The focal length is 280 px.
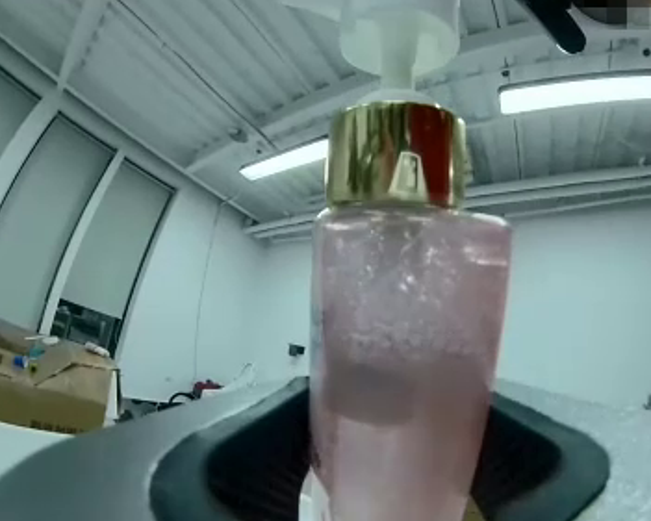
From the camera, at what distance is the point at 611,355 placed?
156.2 centimetres

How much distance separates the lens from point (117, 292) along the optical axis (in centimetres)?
296.0

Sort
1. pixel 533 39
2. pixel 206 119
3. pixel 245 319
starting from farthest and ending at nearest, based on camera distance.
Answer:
pixel 245 319
pixel 206 119
pixel 533 39

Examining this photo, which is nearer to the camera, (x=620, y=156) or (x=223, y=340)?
(x=620, y=156)

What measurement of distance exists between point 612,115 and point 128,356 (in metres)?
5.24

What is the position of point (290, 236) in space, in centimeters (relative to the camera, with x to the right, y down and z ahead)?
(-52.8, -35.6, 419.5)

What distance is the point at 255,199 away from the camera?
13.201ft

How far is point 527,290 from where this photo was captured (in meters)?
2.16

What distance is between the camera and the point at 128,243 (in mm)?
3077

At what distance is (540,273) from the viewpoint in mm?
2124

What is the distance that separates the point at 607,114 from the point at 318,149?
2.43m

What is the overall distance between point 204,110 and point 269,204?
5.811ft

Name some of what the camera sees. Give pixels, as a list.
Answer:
- pink bottle (408,381)

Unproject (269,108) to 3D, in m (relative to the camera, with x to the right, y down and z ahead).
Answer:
(-0.540, -1.372, 2.365)

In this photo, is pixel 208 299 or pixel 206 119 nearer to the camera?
pixel 206 119

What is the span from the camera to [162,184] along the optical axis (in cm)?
337.4

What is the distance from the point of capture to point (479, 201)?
230.6 centimetres

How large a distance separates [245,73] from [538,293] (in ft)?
10.50
